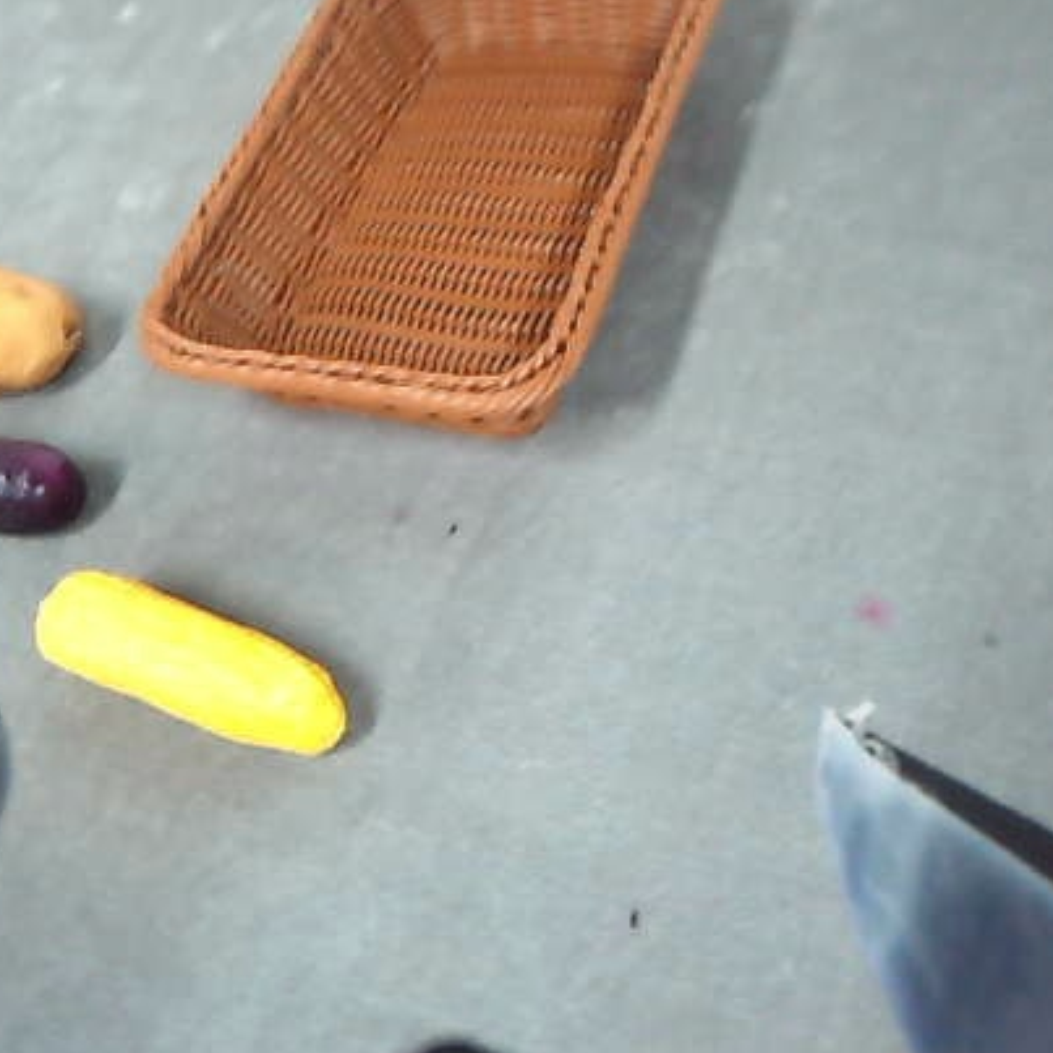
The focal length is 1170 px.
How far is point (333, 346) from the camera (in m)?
0.53
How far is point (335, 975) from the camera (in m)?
0.38
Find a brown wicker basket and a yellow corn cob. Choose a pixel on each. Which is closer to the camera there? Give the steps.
Brown wicker basket: at (406, 241), depth ≈ 54.9 cm
Yellow corn cob: at (126, 636), depth ≈ 42.4 cm
Compare the depths: 42.4 < 54.9
Answer: yellow corn cob
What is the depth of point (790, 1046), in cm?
34.2
